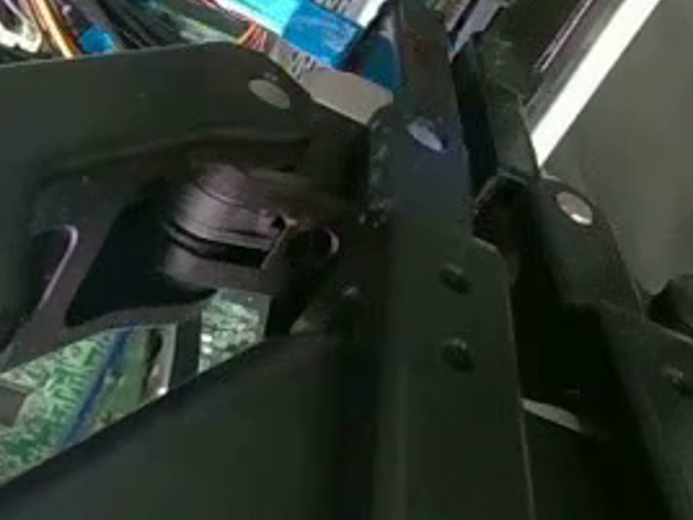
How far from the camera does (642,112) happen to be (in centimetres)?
27.6

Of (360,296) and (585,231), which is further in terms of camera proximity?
(585,231)

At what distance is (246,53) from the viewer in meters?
0.118

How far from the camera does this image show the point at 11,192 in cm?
8.4

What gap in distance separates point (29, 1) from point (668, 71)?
16.9cm

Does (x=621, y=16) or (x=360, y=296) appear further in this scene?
(x=621, y=16)

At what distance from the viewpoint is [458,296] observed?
0.305ft

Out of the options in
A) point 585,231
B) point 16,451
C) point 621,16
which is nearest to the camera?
point 585,231

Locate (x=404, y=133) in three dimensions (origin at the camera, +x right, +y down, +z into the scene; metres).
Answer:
(0.007, -0.015, 0.119)

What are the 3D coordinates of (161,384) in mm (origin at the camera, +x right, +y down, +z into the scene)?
(-58, 39, 334)

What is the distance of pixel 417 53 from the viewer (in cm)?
14.0

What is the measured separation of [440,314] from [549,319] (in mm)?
28

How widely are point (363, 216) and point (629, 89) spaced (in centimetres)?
20.2

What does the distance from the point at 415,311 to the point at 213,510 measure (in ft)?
0.081

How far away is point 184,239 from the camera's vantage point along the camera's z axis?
0.112 metres

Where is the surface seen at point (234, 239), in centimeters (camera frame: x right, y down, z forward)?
(-1.2, -0.2, 11.4)

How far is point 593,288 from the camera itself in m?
0.115

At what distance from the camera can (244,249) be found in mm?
115

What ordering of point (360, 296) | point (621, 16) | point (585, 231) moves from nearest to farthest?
point (360, 296) < point (585, 231) < point (621, 16)

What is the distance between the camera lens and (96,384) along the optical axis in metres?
0.408
